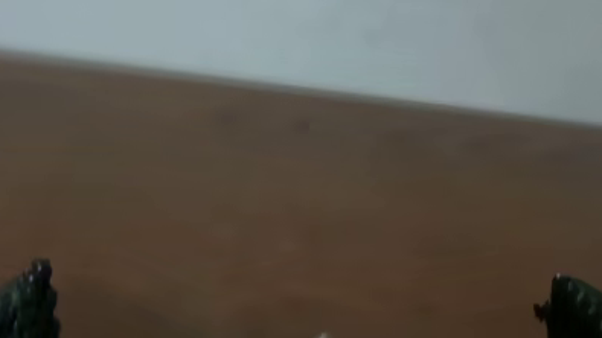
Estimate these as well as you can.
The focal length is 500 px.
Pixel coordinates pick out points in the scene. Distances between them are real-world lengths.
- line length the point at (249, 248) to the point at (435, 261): 0.143 m.
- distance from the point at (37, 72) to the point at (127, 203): 0.262 m.
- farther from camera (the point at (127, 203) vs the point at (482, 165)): The point at (482, 165).
